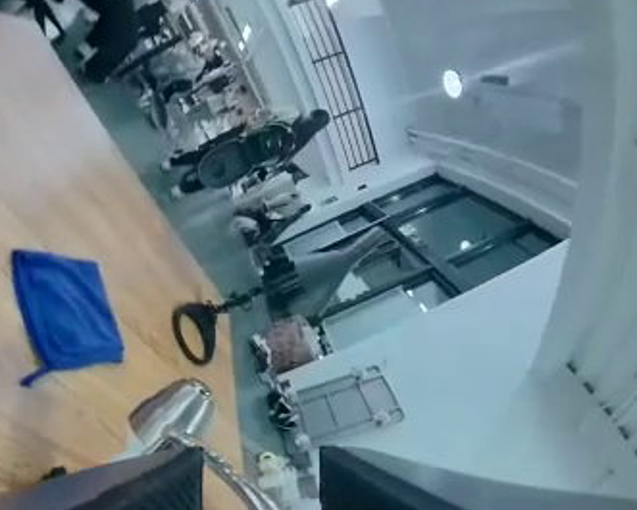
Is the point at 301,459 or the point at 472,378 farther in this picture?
the point at 472,378

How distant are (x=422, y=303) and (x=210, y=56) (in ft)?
12.874

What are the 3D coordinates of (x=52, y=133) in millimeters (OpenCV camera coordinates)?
(-458, -246, 387)

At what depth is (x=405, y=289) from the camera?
4.074m

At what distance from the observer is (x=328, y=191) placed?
6619mm

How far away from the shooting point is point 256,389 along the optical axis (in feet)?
7.613

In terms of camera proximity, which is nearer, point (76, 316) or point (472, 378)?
point (76, 316)

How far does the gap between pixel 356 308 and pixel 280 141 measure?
8.232 feet

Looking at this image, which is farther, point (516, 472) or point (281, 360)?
point (281, 360)

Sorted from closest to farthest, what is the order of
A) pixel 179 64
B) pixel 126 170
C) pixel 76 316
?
pixel 76 316 → pixel 126 170 → pixel 179 64

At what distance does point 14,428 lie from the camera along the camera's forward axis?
0.458 feet

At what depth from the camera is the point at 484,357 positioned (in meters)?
2.560

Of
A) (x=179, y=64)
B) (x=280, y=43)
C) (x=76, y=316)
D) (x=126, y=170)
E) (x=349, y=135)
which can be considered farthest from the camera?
(x=349, y=135)

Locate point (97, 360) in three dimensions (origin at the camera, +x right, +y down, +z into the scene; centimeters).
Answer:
(-27.7, 12.6, 28.2)

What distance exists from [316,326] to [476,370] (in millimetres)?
2056

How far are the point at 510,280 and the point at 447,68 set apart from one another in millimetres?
4044

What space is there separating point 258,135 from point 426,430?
2787 mm

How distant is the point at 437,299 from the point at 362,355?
1.481 metres

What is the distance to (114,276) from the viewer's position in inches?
16.34

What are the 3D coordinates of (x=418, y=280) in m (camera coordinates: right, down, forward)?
(1.422, 0.327, 4.125)

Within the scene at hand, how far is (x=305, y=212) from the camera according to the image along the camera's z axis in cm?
618.0

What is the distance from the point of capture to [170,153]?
3.227 meters

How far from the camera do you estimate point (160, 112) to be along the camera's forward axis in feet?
9.943
